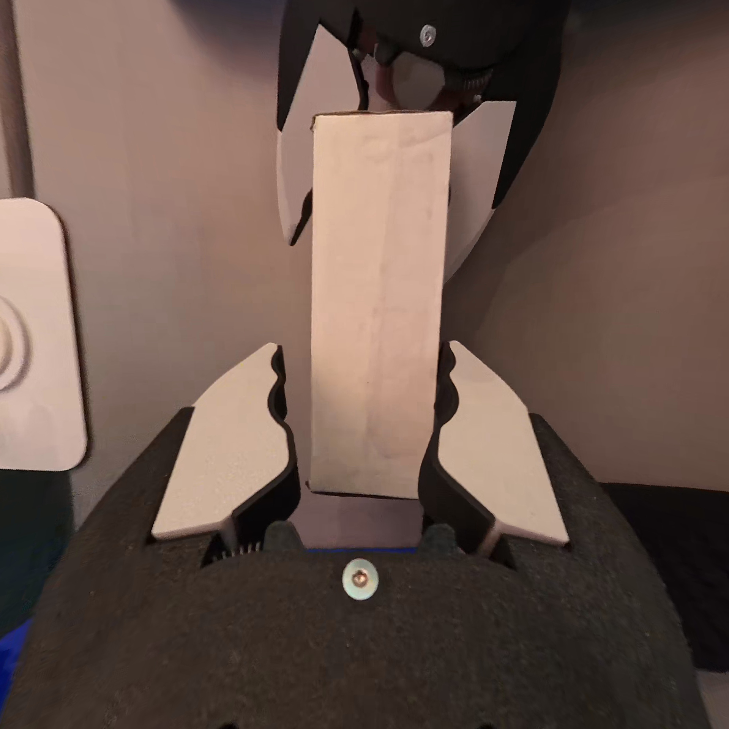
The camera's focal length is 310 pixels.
Estimate how far from the lens the spot at column 157, row 121 is. I need it in millimetres.
228

distance from camera to the spot at column 300, row 254? I need it in millimetres.
228

How far off is the spot at column 240, row 243 from whoever took this picture? I need it in millimetres.
232

Checking: how far is the spot at column 176, row 321 from my camera right now? I need it in millimetres.
245

Range to the spot at column 194, row 229? I need it in millimetres.
235

How far off is the spot at column 40, row 105 from whoever took this picture? I need it in millimetres.
237

Range to the spot at column 720, row 470? I need it in millimetres.
213

Report the point-to-point distance between the spot at column 176, row 321 and the spot at column 240, row 243. I need it in millimetres.
81

